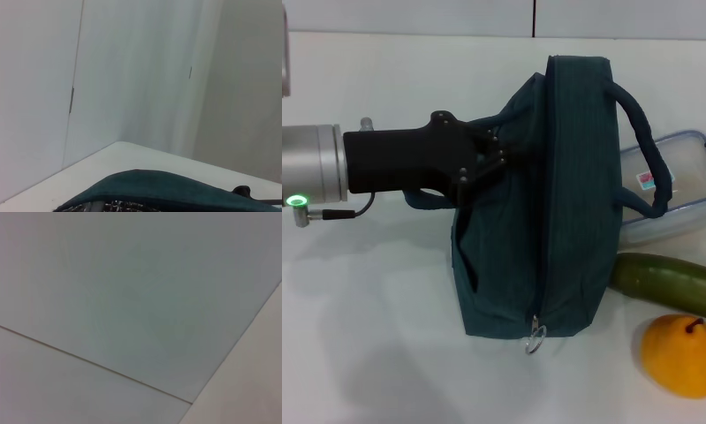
camera range to the spot at pixel (115, 109) (centimetres): 78
camera range to the spot at pixel (251, 126) (centimetres): 151
camera range to the spot at pixel (261, 139) (centimetres): 150
camera range to the spot at pixel (277, 11) (centimetres): 142
camera range to the spot at pixel (108, 127) (centimetres): 78
camera range to the spot at pixel (211, 145) (centimetres): 159
the spot at pixel (252, 34) distance from viewpoint (centimetres): 147
